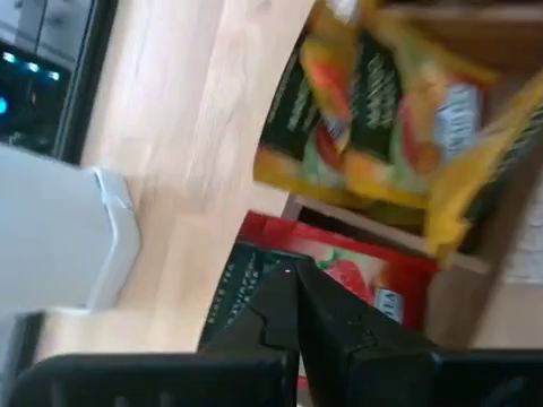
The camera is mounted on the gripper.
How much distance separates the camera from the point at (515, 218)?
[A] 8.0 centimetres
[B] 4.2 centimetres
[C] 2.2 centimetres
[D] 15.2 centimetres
[D] 15.2 centimetres
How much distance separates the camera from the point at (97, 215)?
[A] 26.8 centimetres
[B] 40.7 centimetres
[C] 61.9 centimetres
[A] 26.8 centimetres
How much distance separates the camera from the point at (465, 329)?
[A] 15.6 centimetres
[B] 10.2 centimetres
[A] 15.6 centimetres
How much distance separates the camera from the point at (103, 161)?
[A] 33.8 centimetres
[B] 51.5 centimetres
[A] 33.8 centimetres
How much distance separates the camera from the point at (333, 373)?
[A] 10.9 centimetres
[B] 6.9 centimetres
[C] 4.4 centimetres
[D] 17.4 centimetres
[B] 6.9 centimetres
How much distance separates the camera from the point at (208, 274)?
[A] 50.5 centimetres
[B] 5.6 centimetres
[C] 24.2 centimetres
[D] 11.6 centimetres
[C] 24.2 centimetres
